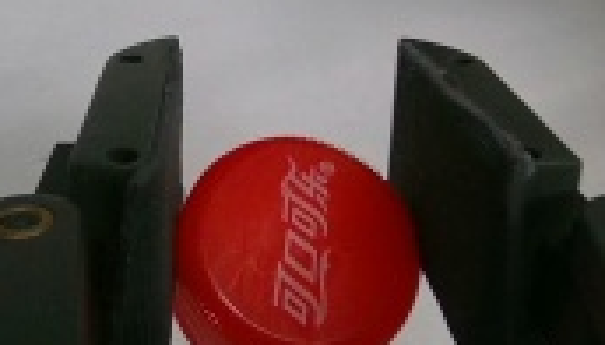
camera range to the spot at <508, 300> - 84 millimeters
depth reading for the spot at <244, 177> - 93 millimeters
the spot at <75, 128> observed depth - 155 millimeters
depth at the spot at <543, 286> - 84 millimeters
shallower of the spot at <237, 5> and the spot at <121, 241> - the spot at <121, 241>
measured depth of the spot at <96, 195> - 78 millimeters
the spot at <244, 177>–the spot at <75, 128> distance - 74 millimeters
